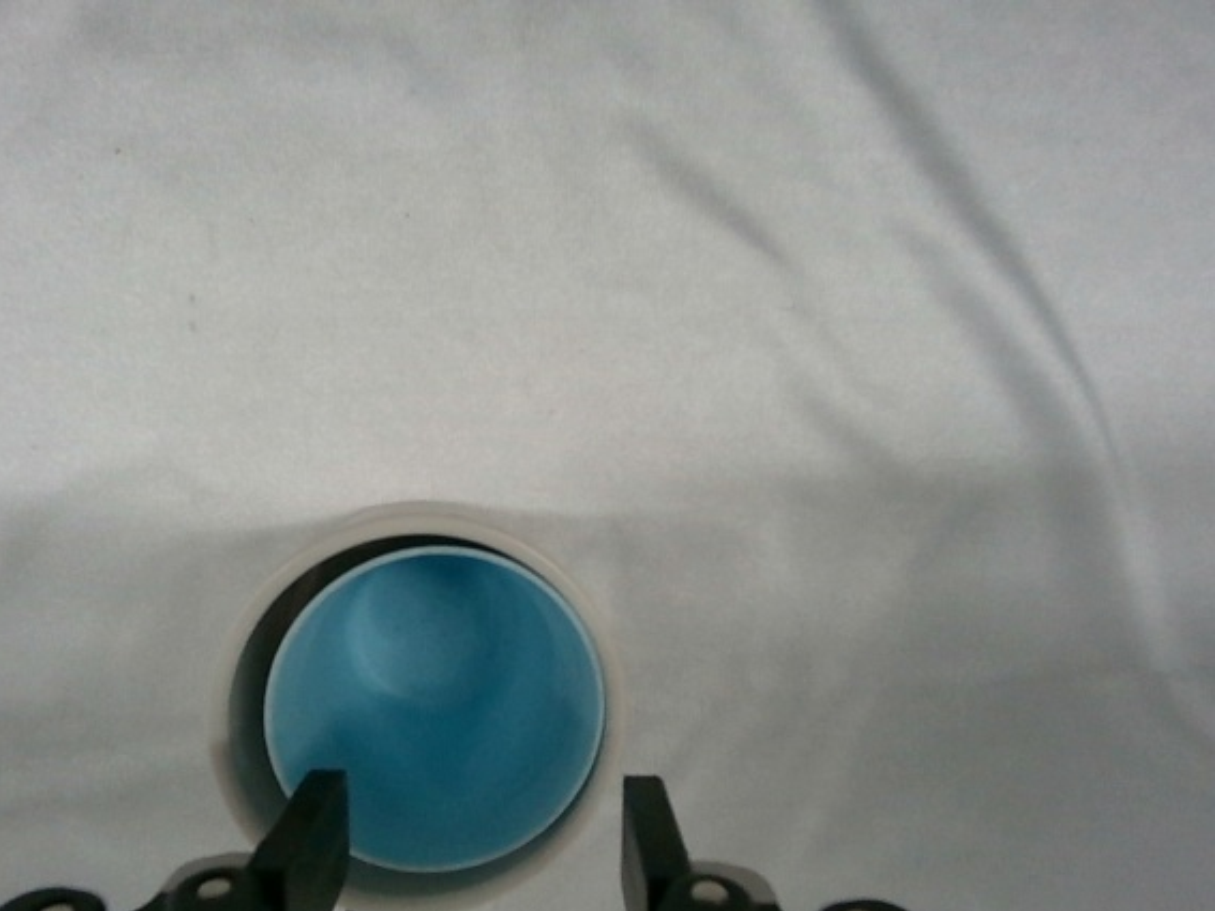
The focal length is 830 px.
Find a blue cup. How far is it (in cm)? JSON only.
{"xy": [433, 708], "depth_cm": 25.5}
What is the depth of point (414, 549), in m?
0.183
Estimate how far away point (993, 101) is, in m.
0.276
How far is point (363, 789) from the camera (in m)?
0.200
